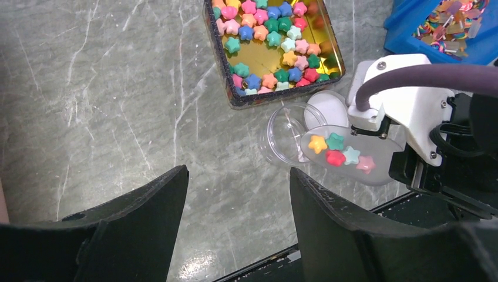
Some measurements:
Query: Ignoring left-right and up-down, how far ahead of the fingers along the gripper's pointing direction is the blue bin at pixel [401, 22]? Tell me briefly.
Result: Around 346 millimeters forward.
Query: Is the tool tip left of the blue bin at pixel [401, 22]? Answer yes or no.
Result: Yes
